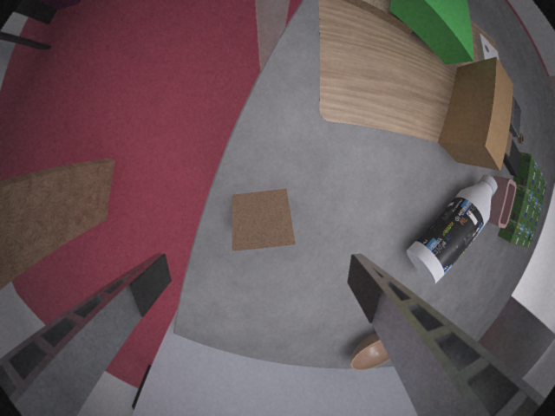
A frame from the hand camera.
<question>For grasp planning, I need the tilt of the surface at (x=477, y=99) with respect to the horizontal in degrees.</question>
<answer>90</answer>
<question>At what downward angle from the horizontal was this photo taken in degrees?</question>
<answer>74</answer>
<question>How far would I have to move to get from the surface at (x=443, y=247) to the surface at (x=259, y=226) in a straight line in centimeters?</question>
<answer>20.0</answer>
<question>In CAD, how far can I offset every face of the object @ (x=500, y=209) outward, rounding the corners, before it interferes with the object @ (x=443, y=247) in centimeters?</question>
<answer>5.2</answer>
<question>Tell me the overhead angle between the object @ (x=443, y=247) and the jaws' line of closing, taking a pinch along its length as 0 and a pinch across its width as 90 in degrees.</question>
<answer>41</answer>
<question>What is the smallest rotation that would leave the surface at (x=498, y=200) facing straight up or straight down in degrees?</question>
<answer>90</answer>
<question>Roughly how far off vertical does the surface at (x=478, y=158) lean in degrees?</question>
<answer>0</answer>
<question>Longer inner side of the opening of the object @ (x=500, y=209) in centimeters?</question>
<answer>6.8</answer>
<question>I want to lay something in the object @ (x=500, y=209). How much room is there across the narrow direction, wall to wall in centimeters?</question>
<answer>3.8</answer>
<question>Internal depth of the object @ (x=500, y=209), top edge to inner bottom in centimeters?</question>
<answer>2.8</answer>
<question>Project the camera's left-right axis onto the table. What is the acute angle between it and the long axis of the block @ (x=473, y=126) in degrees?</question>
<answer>65</answer>
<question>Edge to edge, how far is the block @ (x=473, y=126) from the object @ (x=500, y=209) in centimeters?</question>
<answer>11.6</answer>
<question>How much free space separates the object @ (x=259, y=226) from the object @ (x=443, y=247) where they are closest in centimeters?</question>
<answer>14.4</answer>
